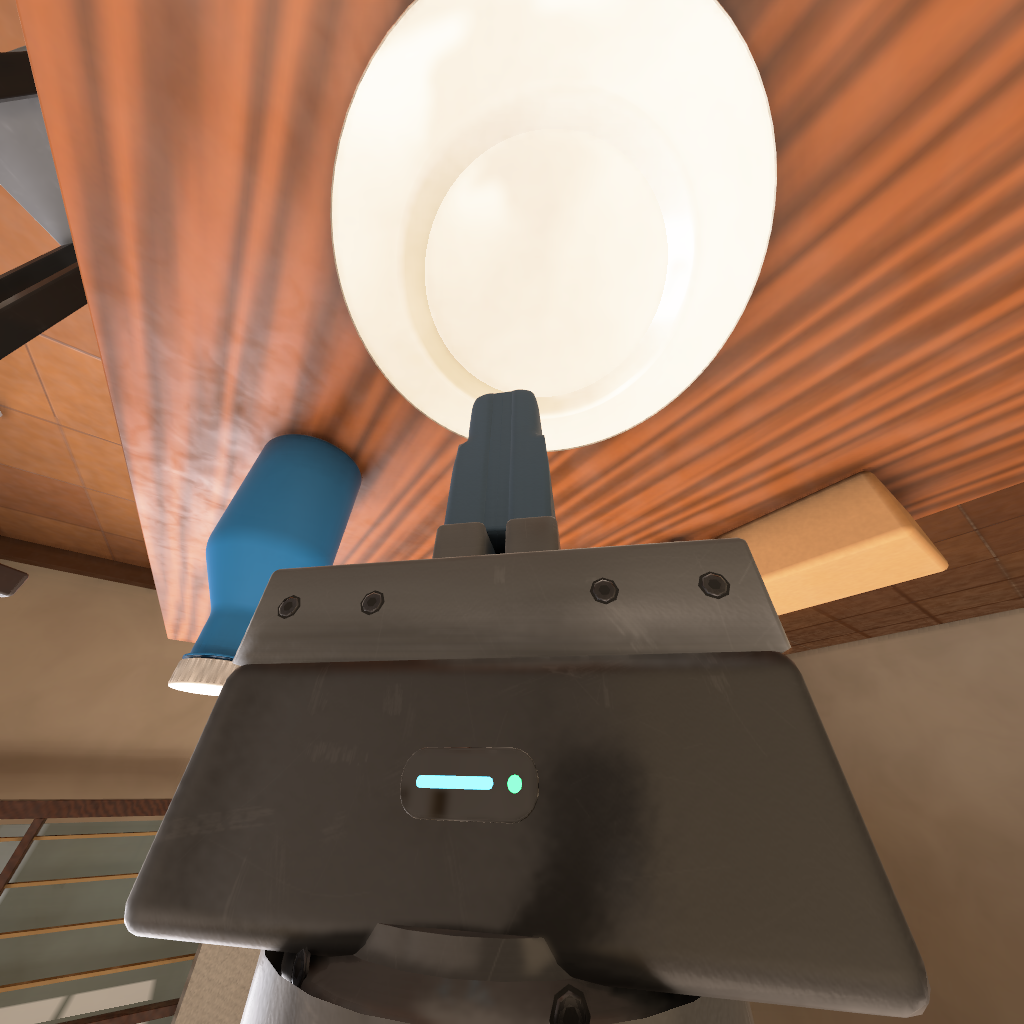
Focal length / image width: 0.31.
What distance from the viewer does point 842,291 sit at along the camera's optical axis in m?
0.242

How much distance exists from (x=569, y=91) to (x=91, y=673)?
10.623 feet

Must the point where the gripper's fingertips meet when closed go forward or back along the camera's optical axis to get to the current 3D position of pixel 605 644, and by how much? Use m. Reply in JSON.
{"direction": "back", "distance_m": 0.071}

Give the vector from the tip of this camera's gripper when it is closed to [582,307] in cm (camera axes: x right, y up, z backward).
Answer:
(4.8, 11.4, -11.9)

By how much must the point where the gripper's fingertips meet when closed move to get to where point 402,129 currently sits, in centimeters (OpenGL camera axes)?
(-5.3, 15.7, -4.5)

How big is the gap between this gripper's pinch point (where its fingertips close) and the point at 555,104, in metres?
0.170

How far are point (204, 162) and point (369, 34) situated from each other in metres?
0.112

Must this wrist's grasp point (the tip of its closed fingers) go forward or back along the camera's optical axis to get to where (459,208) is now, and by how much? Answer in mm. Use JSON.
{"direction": "forward", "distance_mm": 77}

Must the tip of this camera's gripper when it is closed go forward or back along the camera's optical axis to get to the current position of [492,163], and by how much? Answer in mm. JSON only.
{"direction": "forward", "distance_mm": 62}

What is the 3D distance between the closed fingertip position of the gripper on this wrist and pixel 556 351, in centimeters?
17.7

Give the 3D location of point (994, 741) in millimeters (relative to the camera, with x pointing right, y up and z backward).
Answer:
(3256, -1549, -2435)

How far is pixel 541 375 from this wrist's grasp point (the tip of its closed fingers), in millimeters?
183

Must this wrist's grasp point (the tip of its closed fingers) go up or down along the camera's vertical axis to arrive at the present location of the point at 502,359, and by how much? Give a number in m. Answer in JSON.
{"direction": "up", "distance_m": 0.091}

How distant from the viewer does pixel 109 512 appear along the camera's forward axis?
179.3cm

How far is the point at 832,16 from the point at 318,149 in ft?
0.801

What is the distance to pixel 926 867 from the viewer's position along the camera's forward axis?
2478 mm

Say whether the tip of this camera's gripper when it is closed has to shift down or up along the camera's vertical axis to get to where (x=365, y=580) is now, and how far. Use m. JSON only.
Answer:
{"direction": "down", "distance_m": 0.041}

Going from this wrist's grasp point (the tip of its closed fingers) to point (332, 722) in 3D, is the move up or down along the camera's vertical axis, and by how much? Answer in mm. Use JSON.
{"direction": "down", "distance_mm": 60}

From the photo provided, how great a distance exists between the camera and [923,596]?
2.412 m

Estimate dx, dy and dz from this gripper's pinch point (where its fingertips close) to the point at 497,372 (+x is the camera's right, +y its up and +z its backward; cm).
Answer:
(-1.2, 8.5, -16.0)
